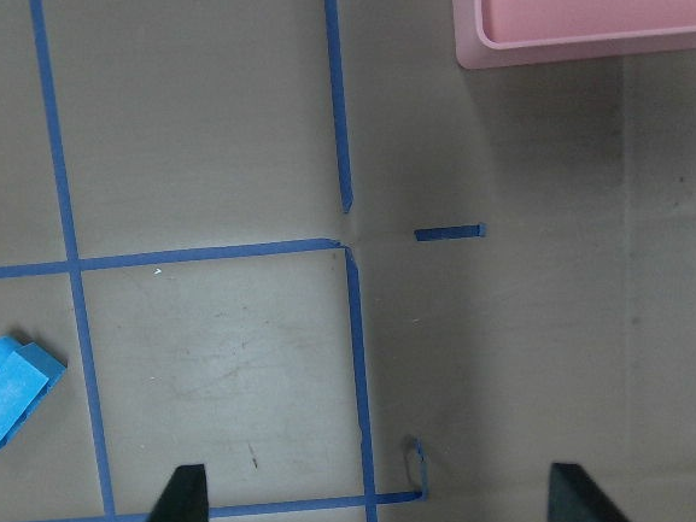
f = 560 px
[request] Quick one: depth of the surface at (x=608, y=135)? I need it in centimetres. Number only.
[reply] 47.8
[request] Please determine how far apart the surface at (x=691, y=326) and the surface at (x=292, y=113) are. I need it in centimetres. Number only.
[reply] 39.5
[request] What distance is the surface at (x=691, y=326) from the camera at? I need it in centimetres. Number only.
[reply] 49.8
[request] Not the pixel distance, the real one: how far is the surface at (x=408, y=172) from the surface at (x=487, y=462)? I need it in centimetres. Number only.
[reply] 27.2
[request] Need depth of the surface at (x=310, y=130) from the camera. I need it in centimetres. Number only.
[reply] 47.3
[request] In this image, is the surface at (x=205, y=141) over 20 cm away from the camera?
[reply] Yes.
[request] What's the z-distance of the surface at (x=487, y=462) from the camera? I need it in centimetres. Number only.
[reply] 50.9
[request] Is the surface at (x=408, y=172) less than 100 cm from the camera?
[reply] Yes.
